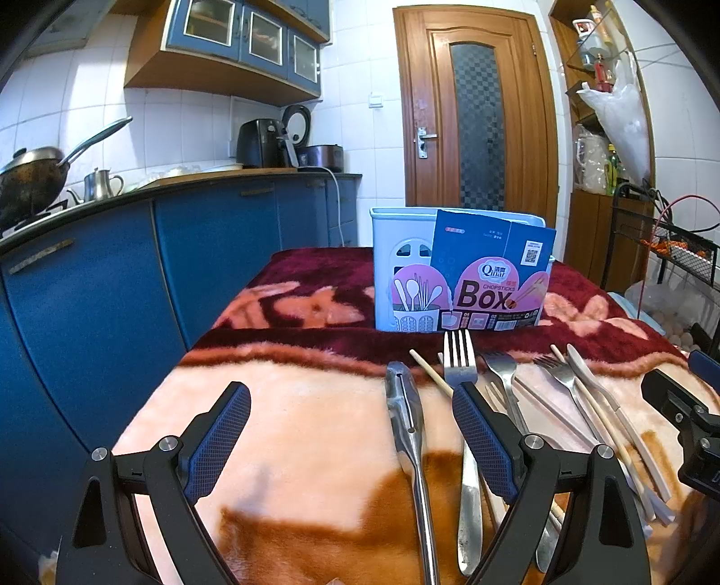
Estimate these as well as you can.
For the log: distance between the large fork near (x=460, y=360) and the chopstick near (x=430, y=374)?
Somewhere around 2.4 cm.
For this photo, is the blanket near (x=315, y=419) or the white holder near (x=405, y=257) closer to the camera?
The blanket is closer.
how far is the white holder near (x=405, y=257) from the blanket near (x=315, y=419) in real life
It's about 14.7 cm.
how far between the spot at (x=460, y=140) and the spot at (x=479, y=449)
My estimate is 152.8 cm.
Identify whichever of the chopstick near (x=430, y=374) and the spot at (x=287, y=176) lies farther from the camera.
That would be the spot at (x=287, y=176).
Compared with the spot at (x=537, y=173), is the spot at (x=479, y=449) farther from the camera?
No.
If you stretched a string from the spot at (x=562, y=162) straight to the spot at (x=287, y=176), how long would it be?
Roughly 138.0 cm.
